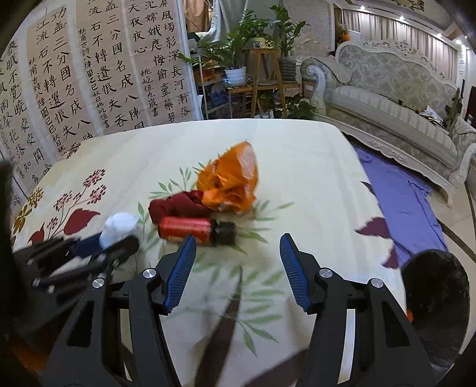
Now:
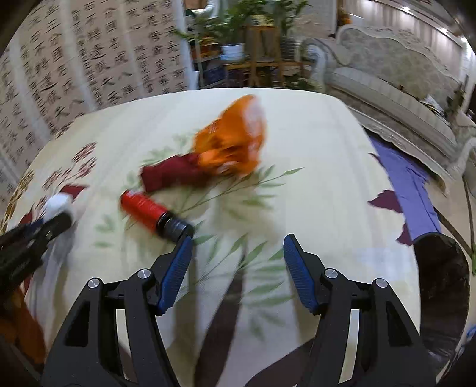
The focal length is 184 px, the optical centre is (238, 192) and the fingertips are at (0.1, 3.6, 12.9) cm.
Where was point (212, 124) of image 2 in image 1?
[213, 164]
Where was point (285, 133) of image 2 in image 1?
[281, 166]
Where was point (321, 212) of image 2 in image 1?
[310, 242]
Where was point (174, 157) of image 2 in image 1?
[180, 193]
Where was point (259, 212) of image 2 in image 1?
[254, 244]
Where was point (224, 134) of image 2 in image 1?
[223, 176]
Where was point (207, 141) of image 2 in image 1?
[209, 179]
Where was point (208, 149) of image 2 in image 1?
[210, 188]
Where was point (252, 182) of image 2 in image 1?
[248, 217]
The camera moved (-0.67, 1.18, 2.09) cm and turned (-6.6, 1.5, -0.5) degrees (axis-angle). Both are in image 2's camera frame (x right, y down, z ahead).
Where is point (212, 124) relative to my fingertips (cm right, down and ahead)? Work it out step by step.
Same point in image 1: (213, 164)
Lens distortion: too large to triangulate
Depth ~ 16.6 cm
Right of the camera ~ -2.5 cm
Down from the camera ~ -6.4 cm
Offset = (right, down, depth) - fingertips = (-2.5, -6.4, 16.6) - (0.1, 3.6, 12.9) = (-2.6, -10.0, 3.7) cm
Would closing now pinch that exact spot? no
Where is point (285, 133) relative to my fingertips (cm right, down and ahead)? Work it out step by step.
Same point in image 1: (281, 166)
Lens distortion: too large to triangulate
Depth ~ 21.0 cm
Right of the camera ~ 5.7 cm
Down from the camera ~ -7.1 cm
Offset = (right, down, depth) - fingertips = (5.7, -7.1, 21.0) - (0.1, 3.6, 12.9) = (5.6, -10.7, 8.1) cm
Would closing now pinch that exact spot? no
